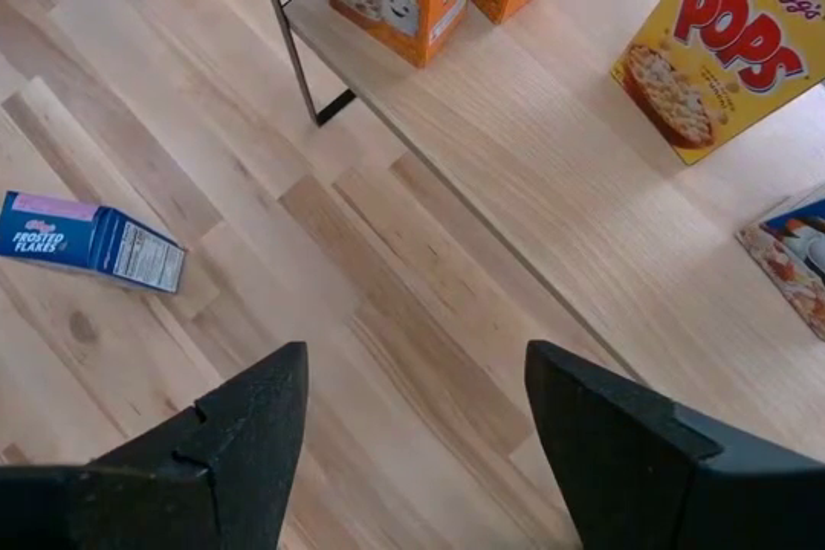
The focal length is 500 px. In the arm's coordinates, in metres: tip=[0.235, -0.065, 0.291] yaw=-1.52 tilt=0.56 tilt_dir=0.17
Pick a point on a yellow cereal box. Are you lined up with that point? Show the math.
Yellow cereal box: at (721, 58)
Where the gripper would land: (415, 369)
Error right in the picture ~ 0.135 m
Error up in the picture ~ 0.134 m
Picture right, in the arm's axes = (cos(yaw), sin(yaw)) = (cos(-1.52), sin(-1.52)) = (0.051, -0.999)
Picture up, in the arm's axes = (-sin(yaw), cos(yaw)) = (0.999, 0.051)
Move = error right * picture right + error up * picture up = 0.135 * (0.051, -0.999) + 0.134 * (0.999, 0.051) = (0.141, -0.128) m
Goal = tip + move = (0.235, -0.065) + (0.141, -0.128) = (0.376, -0.193) m
Length of the move = sqrt(0.141**2 + (-0.128)**2) = 0.190 m
Lined up (within 0.02 m)? 0.190 >= 0.02, so no
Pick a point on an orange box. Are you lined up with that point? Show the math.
Orange box: at (413, 23)
Where the gripper would land: (415, 369)
Error right in the picture ~ -0.001 m
Error up in the picture ~ 0.181 m
Picture right, in the arm's axes = (cos(yaw), sin(yaw)) = (cos(-1.52), sin(-1.52)) = (0.051, -0.999)
Picture up, in the arm's axes = (-sin(yaw), cos(yaw)) = (0.999, 0.051)
Move = error right * picture right + error up * picture up = -0.001 * (0.051, -0.999) + 0.181 * (0.999, 0.051) = (0.181, 0.010) m
Goal = tip + move = (0.235, -0.065) + (0.181, 0.010) = (0.416, -0.055) m
Length of the move = sqrt(0.181**2 + 0.010**2) = 0.181 m
Lined up (within 0.02 m)? 0.181 >= 0.02, so no
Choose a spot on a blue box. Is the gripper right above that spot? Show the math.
Blue box: at (66, 234)
Where the gripper would land: (415, 369)
Error right in the picture ~ -0.216 m
Error up in the picture ~ 0.080 m
Picture right, in the arm's axes = (cos(yaw), sin(yaw)) = (cos(-1.52), sin(-1.52)) = (0.051, -0.999)
Picture up, in the arm's axes = (-sin(yaw), cos(yaw)) = (0.999, 0.051)
Move = error right * picture right + error up * picture up = -0.216 * (0.051, -0.999) + 0.080 * (0.999, 0.051) = (0.069, 0.220) m
Goal = tip + move = (0.235, -0.065) + (0.069, 0.220) = (0.304, 0.155) m
Length of the move = sqrt(0.069**2 + 0.220**2) = 0.231 m
Lined up (within 0.02 m)? 0.231 >= 0.02, so no
